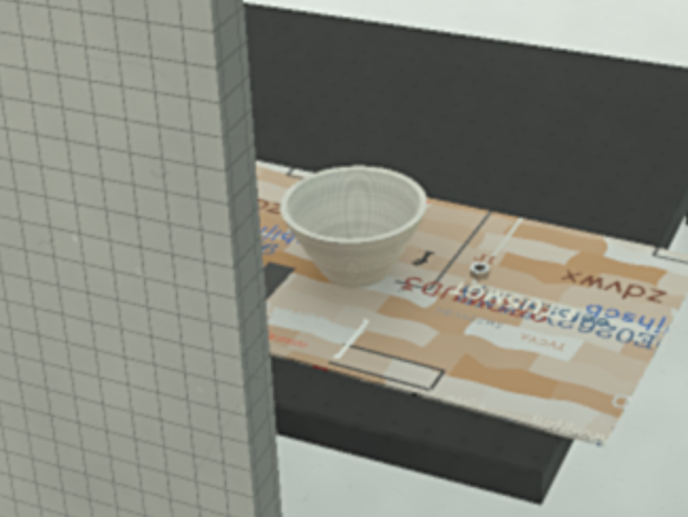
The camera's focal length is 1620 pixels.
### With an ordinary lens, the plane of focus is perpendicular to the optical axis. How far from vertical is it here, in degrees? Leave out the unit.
33

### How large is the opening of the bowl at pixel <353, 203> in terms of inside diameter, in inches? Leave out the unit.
4

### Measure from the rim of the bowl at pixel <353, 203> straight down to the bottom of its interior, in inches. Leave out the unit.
2

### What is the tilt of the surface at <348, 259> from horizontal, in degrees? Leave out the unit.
64

